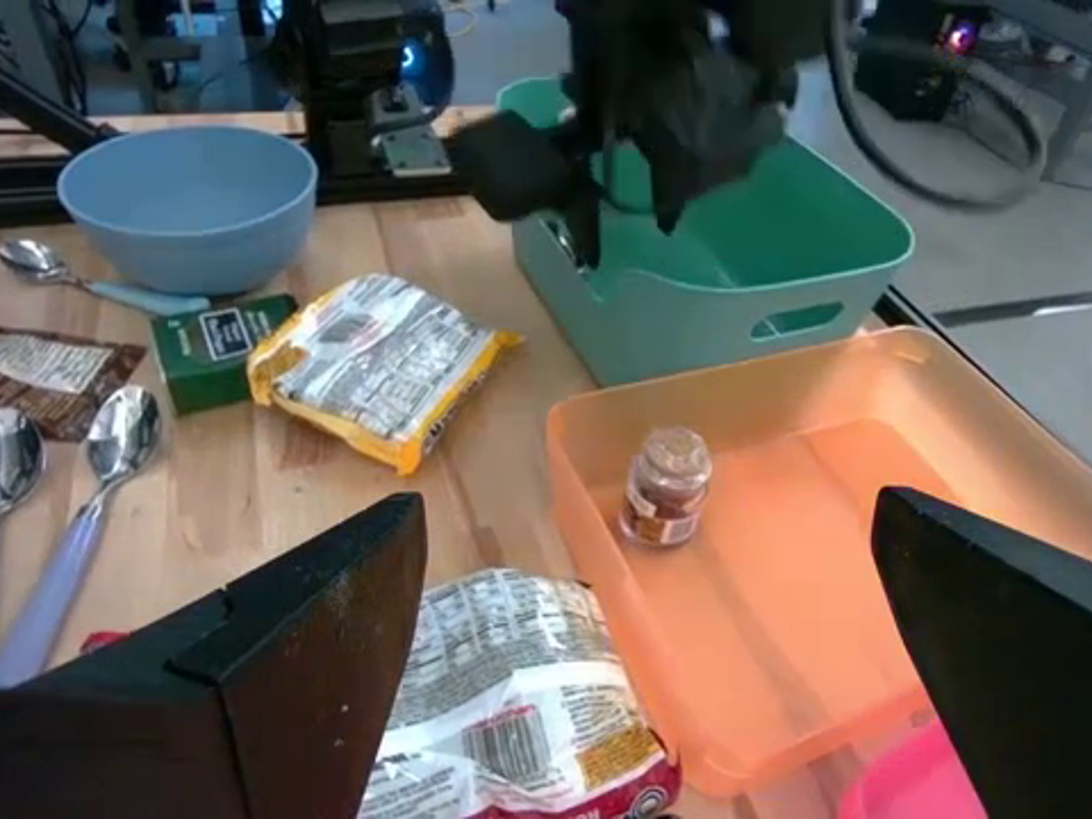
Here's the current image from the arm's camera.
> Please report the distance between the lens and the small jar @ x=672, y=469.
Looks like 353 millimeters.
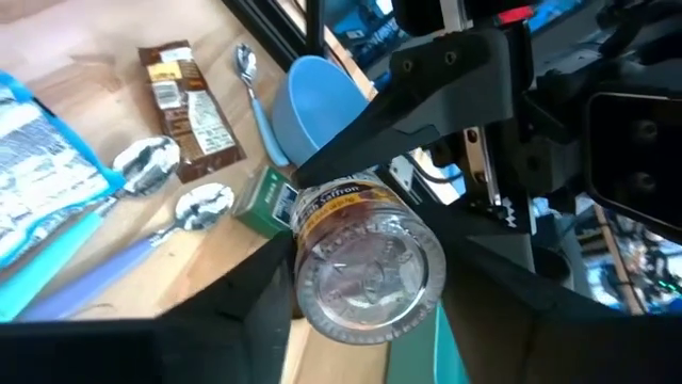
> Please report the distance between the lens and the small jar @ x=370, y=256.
Looks like 90 millimeters.
